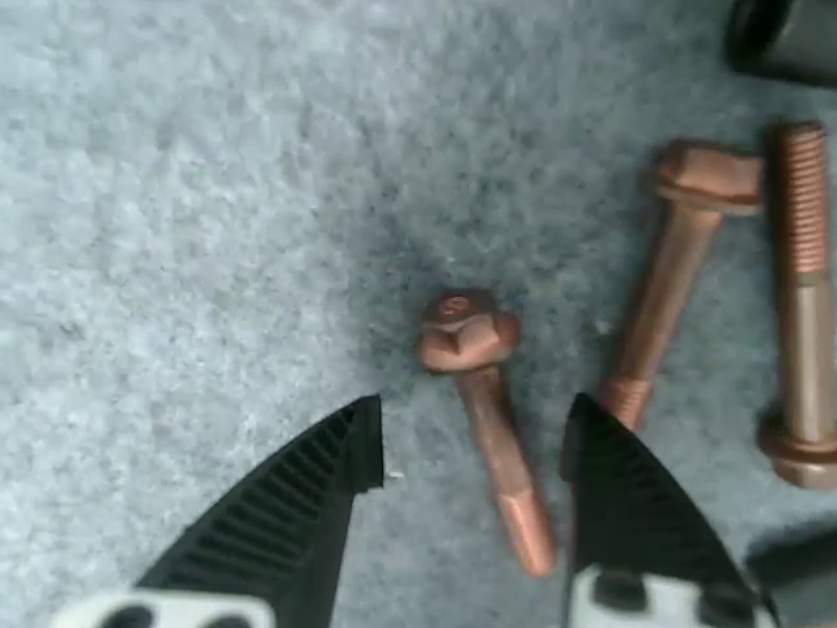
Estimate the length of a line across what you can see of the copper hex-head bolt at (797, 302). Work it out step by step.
Physical span ≈ 7.4 cm
Endpoints: (797, 123), (797, 484)
Apparent span = 484 - 123 = 361 px
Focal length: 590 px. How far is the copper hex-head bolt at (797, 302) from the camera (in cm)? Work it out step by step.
Distance from the camera = focal length × physical span / apparent span = 590 × 7.4 / 361 = 12.1 cm
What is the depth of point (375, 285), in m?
0.120
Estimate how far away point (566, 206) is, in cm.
11.6
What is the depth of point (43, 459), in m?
0.133
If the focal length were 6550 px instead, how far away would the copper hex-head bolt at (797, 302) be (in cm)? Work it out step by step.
Distance from the camera = focal length × physical span / apparent span = 6550 × 7.4 / 361 = 134.3 cm
